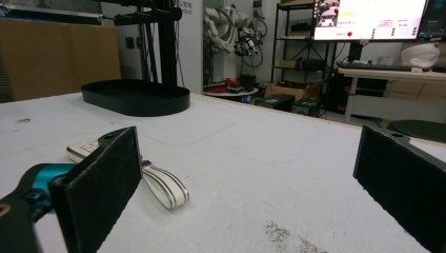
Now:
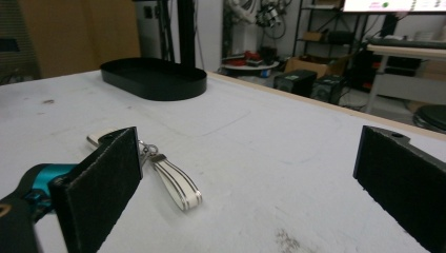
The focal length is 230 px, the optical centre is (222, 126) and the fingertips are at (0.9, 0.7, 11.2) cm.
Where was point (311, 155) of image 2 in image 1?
[295, 157]
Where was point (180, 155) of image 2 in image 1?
[165, 162]
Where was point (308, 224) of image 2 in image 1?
[296, 214]
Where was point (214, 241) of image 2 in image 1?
[203, 236]
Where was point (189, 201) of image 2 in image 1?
[177, 199]
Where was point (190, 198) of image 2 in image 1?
[177, 196]
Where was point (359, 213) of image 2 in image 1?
[343, 203]
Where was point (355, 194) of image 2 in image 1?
[338, 187]
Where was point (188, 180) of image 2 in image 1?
[176, 180]
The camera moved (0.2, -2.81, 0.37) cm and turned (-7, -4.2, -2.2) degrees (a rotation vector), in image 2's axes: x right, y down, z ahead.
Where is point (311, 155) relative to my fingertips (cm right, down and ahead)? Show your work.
In image 1: (295, 157)
Lens distortion: small
Without the rotation = (295, 157) rotated by (7, 4.2, 2.2) degrees = (312, 132)
Disparity in y = 132 - 155 = -23 px
Pixels from centre = 132 - 126 = 6 px
Depth = (focal length * move down - pixels from centre * move ahead) / disparity = (230 * (-2.81) - 6 * 0.37) / (-23) = (-646.3 - 2.22) / (-23) = -648.52 / (-23) = 28.2 cm
Right of the camera = (x - centre x) * depth / focal length = (311 - 222) * 28.2 / 230 = 10.9 cm
Down from the camera = (y - centre y) * depth / focal length = (155 - 126) * 28.2 / 230 = 3.6 cm
From the fingertips = (right, down, depth) - fingertips = (10.9, 3.6, 28.2) - (0.9, 0.7, 11.2) = (10.0, 2.9, 17.0) cm
Between the fingers? no
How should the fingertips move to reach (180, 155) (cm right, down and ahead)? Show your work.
In image 1: (165, 162)
Lens distortion: small
Without the rotation = (165, 162) rotated by (7, 4.2, 2.2) degrees = (182, 131)
Disparity in y = 131 - 155 = -24 px
Pixels from centre = 131 - 126 = 5 px
Depth = (focal length * move down - pixels from centre * move ahead) / disparity = (230 * (-2.81) - 5 * 0.37) / (-24) = (-646.3 - 1.85) / (-24) = -648.15 / (-24) = 27.0 cm
Right of the camera = (x - centre x) * depth / focal length = (180 - 222) * 27.0 / 230 = -4.9 cm
Down from the camera = (y - centre y) * depth / focal length = (155 - 126) * 27.0 / 230 = 3.4 cm
From the fingertips = (right, down, depth) - fingertips = (-4.9, 3.4, 27.0) - (0.9, 0.7, 11.2) = (-5.8, 2.7, 15.8) cm
Between the fingers? no
